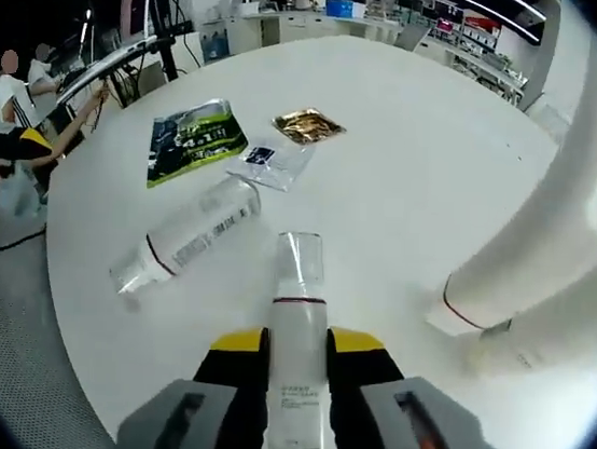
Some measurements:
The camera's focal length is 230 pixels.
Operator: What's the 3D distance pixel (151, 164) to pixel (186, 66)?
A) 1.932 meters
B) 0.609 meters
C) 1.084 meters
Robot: A) 1.932 meters
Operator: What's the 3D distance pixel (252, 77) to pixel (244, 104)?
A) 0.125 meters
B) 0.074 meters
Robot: A) 0.125 meters
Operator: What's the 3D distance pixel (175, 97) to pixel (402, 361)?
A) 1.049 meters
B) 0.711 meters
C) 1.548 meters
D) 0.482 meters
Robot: D) 0.482 meters
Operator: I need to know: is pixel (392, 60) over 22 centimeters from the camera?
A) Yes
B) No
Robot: A) Yes
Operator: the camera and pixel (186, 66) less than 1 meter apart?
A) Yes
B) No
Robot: B) No
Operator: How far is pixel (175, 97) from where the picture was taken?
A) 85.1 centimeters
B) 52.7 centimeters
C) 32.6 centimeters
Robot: C) 32.6 centimeters
